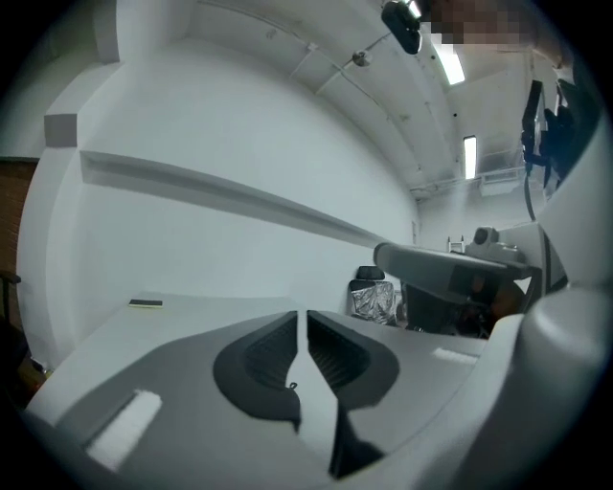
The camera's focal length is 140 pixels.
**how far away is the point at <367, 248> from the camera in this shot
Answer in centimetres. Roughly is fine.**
about 198 cm

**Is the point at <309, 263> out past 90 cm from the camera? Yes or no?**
yes

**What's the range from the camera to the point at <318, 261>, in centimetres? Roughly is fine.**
about 142 cm

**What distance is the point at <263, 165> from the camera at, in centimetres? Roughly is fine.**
about 93 cm

